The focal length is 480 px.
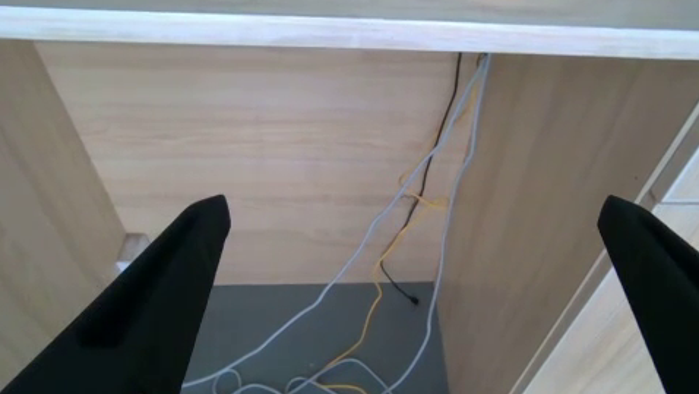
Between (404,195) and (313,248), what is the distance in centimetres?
27.9

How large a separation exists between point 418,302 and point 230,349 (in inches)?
19.15

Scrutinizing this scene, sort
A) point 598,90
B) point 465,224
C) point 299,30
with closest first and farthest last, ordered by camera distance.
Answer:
point 299,30, point 598,90, point 465,224

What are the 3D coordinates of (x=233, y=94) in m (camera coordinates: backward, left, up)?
(-0.921, 0.206, 0.183)

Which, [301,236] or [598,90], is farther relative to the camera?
[301,236]

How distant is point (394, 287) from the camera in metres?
1.300

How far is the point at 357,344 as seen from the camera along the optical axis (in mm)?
1195

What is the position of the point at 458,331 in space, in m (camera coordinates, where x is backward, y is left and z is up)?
(-1.048, -0.243, -0.297)

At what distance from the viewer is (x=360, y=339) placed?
1204mm

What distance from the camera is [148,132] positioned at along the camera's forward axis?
98.3 centimetres

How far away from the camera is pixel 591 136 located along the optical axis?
0.512 meters

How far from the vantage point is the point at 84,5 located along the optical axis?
0.911ft

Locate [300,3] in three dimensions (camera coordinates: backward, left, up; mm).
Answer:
(-291, 27, 110)

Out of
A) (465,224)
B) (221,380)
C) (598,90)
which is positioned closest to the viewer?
(598,90)

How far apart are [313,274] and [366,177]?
1.194ft

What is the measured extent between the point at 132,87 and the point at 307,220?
44.8 centimetres

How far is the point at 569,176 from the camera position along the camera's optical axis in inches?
22.02

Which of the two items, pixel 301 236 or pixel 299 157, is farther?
pixel 301 236

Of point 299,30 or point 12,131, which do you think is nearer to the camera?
point 299,30

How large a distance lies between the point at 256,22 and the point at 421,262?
1035mm

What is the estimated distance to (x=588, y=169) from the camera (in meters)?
0.515

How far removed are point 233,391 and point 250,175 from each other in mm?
504

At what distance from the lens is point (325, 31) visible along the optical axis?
0.277 meters
